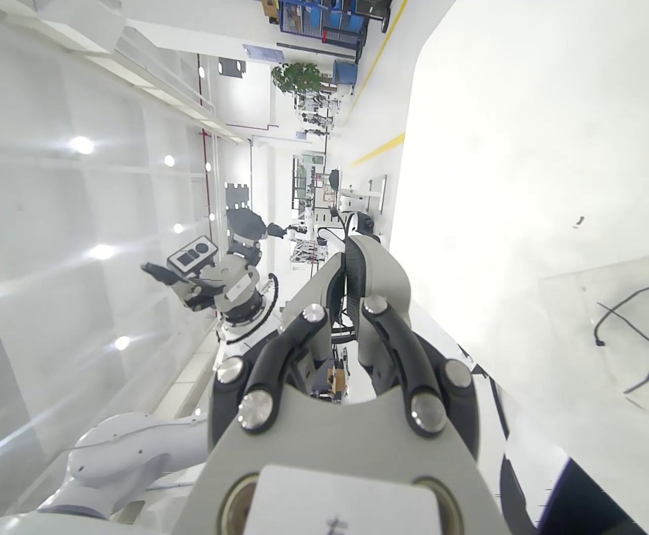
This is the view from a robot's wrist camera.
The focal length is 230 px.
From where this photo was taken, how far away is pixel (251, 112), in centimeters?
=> 621.9 cm, roughly.
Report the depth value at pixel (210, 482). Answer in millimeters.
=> Pixel (210, 482) sits about 47 mm away.
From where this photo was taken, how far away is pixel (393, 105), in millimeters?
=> Roughly 2572 mm from the viewpoint.
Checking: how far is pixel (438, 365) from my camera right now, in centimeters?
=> 7.3 cm, roughly.
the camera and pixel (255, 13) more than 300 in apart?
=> No.
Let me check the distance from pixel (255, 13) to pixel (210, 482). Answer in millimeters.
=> Just about 5394 mm.
